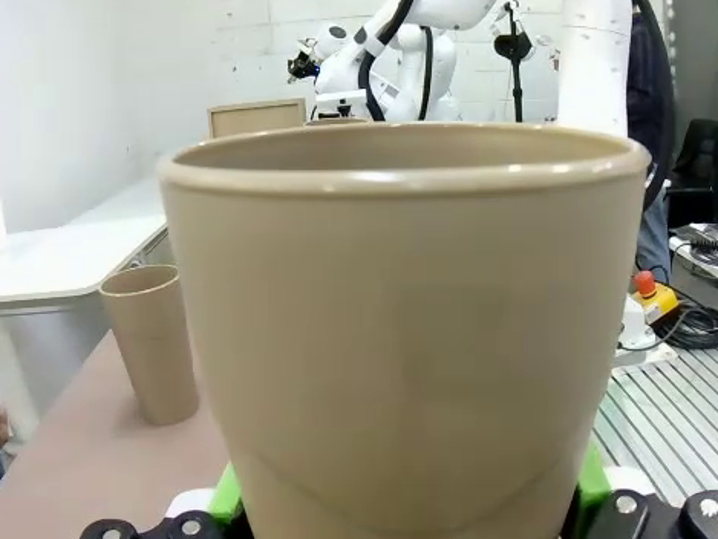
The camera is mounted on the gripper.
more distant: the point at (703, 161) or the point at (613, 221): the point at (703, 161)
more distant: the point at (473, 265) or the point at (675, 187): the point at (675, 187)
viewer distance to the point at (118, 25): 3.00 m
depth of the point at (141, 14): 3.08 m
